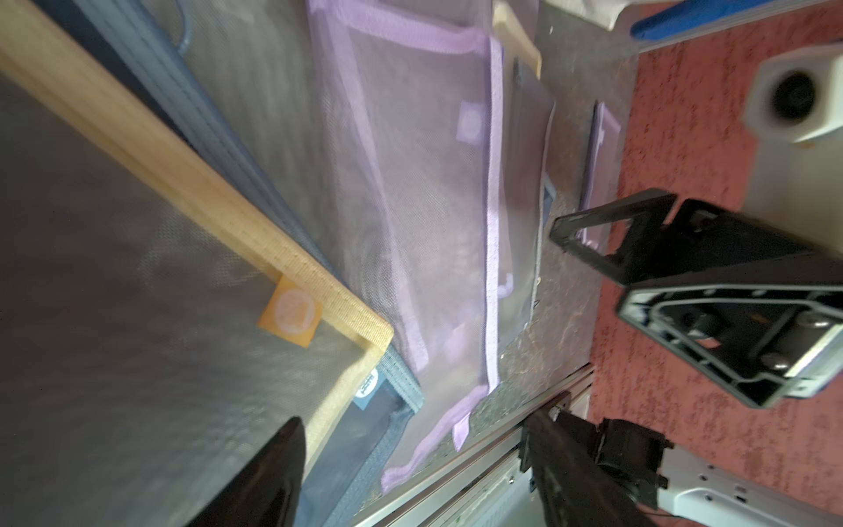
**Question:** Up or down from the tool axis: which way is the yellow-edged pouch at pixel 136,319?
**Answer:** up

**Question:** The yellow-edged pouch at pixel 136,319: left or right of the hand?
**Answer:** left

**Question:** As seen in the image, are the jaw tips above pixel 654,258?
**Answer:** no

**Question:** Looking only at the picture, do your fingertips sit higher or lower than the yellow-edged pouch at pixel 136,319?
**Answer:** lower

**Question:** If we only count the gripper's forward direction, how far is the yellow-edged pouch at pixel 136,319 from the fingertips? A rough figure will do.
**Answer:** about 7 mm

